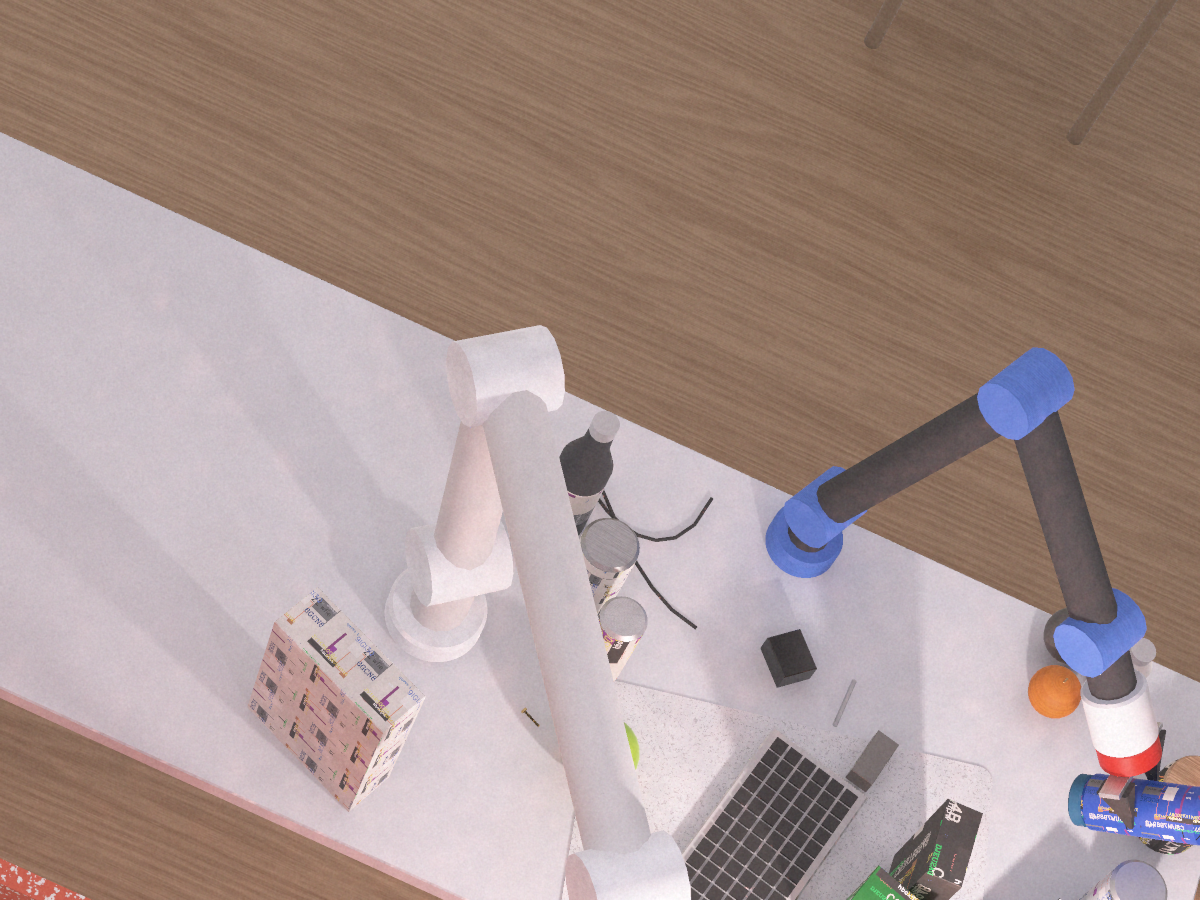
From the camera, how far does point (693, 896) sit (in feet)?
9.982

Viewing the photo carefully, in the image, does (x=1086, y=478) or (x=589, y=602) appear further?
(x=1086, y=478)

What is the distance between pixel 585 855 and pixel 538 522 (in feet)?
1.039

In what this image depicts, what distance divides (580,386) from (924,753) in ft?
4.294

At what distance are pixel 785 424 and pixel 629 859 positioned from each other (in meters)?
1.880

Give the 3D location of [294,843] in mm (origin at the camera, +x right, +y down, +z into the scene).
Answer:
(-422, 543, 3927)

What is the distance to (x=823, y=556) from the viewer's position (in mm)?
3255

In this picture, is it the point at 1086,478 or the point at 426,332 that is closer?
the point at 426,332

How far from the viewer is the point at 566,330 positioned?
4.413 m

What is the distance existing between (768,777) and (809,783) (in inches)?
1.82

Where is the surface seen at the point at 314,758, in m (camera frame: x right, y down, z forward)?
(-0.301, 0.325, 2.994)

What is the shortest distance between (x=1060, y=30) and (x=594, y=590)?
215.8cm

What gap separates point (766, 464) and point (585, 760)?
1.787 metres

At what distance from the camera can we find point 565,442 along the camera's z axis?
3287 mm

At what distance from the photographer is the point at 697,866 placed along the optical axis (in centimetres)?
305.9

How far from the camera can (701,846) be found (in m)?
3.071

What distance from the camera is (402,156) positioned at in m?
4.493

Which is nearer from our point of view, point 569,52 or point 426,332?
point 426,332

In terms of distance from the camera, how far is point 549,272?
14.618ft

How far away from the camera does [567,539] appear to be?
2.694 m

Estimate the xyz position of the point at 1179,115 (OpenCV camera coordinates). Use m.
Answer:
(0.999, -0.576, 4.900)

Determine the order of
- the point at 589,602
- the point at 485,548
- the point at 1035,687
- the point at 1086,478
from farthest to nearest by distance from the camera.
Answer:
the point at 1086,478
the point at 1035,687
the point at 485,548
the point at 589,602

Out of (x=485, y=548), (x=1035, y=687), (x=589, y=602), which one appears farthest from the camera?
(x=1035, y=687)
